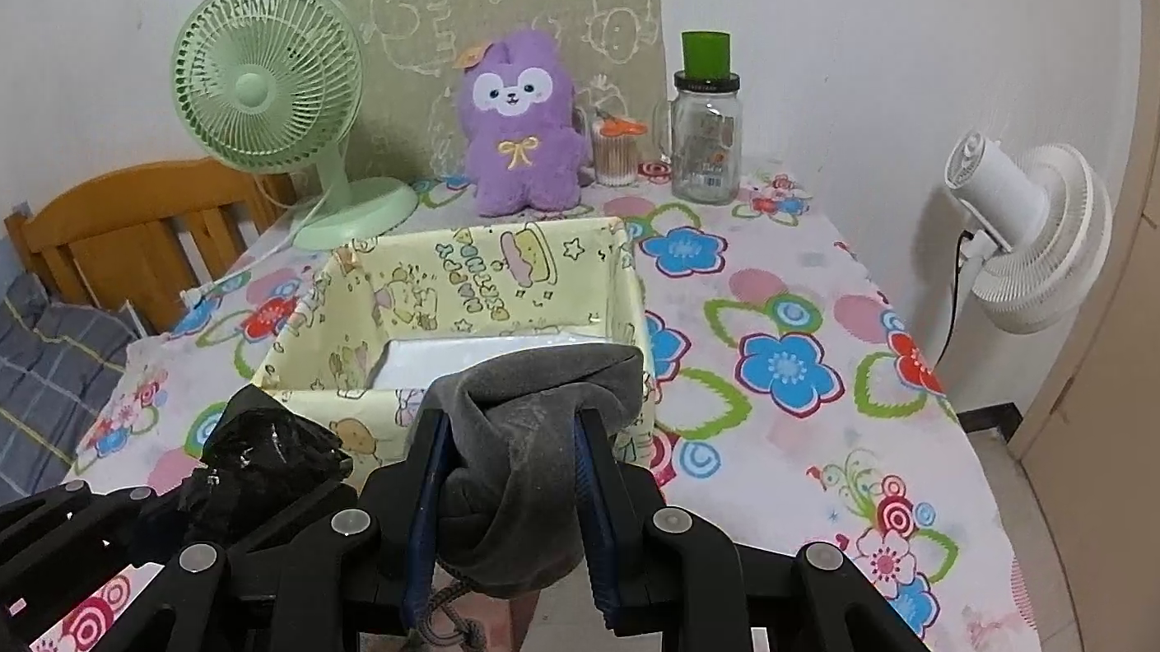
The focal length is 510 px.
If I tell someone standing where the camera is to look left of the purple plush bunny located at (514, 102) to find the green lid located at (707, 49), is that correct advice?
Answer:
no
If the arm was aimed at the mint-green desk fan located at (267, 57) but stopped at the purple plush bunny located at (514, 102), on which side of its target did it miss, right or left?
Answer:
right
Would the left-right distance between the green lid located at (707, 49) and the mint-green desk fan located at (267, 57) start shrinking if the green lid located at (707, 49) rolled toward the left of the picture?
Answer:
yes
